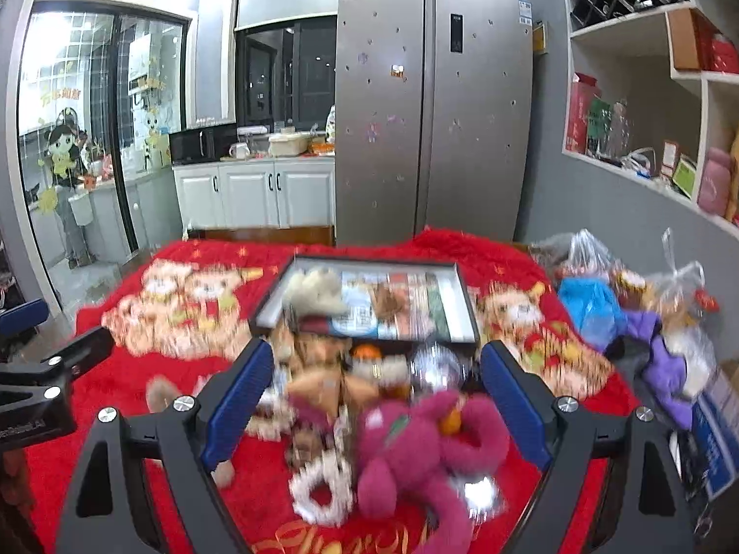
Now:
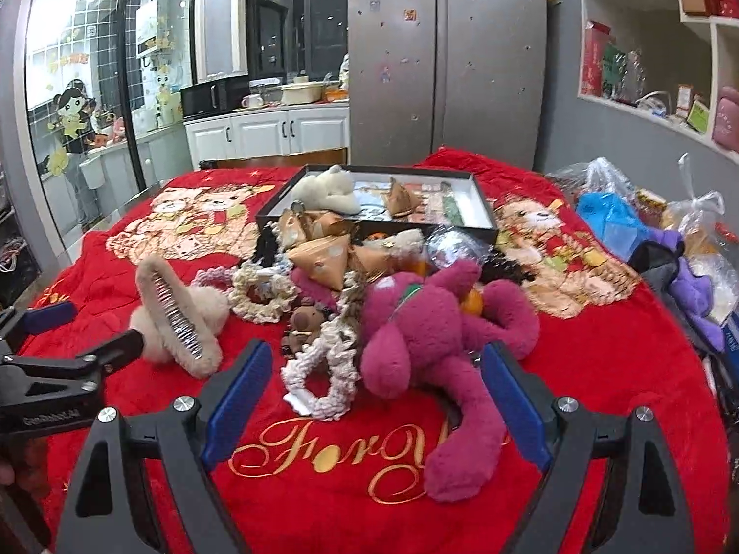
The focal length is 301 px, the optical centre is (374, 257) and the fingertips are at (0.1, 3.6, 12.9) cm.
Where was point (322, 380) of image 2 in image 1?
[323, 493]
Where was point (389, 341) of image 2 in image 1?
[379, 474]
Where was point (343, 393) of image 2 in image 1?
[342, 509]
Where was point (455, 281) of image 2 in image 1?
[436, 411]
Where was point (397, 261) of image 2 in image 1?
[385, 390]
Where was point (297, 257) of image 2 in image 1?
[294, 390]
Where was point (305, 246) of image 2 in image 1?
[301, 378]
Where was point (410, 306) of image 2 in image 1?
[397, 441]
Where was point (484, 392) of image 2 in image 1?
[456, 508]
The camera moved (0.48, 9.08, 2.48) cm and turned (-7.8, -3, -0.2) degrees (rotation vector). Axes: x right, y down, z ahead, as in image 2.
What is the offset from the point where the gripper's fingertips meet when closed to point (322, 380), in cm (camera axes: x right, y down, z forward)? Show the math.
Match in image 1: (323, 493)
Lens distortion: too large to triangulate
Depth by eye ≈ 21.6 cm
Right of the camera ≈ -4.1 cm
Down from the camera ≈ 9.5 cm
Offset = (right, down, depth) - fingertips = (-4.1, 9.5, 21.6) - (0.1, 3.6, 12.9) = (-4.2, 5.9, 8.7) cm
Between the fingers? no
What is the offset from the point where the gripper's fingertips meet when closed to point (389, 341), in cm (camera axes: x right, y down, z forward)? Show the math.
Match in image 1: (379, 474)
Lens distortion: too large to triangulate
Depth by eye ≈ 18.5 cm
Right of the camera = (x - centre x) * depth / focal length = (389 - 374) * 18.5 / 301 = 0.9 cm
Down from the camera = (y - centre y) * depth / focal length = (341 - 257) * 18.5 / 301 = 5.2 cm
Offset = (right, down, depth) - fingertips = (0.9, 5.2, 18.5) - (0.1, 3.6, 12.9) = (0.8, 1.6, 5.6) cm
Between the fingers? no
